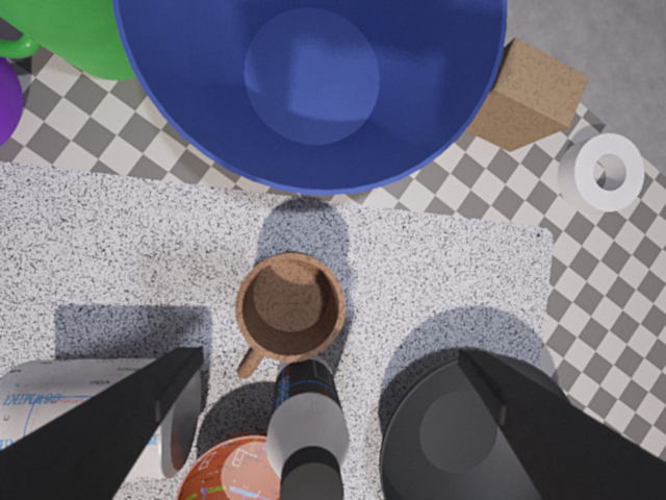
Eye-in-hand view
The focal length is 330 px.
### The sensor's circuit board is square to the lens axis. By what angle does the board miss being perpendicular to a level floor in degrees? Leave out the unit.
83

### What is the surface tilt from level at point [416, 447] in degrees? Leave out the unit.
23

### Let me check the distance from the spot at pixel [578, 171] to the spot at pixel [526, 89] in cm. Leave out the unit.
10.5

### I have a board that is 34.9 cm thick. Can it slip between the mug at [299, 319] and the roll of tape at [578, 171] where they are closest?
no

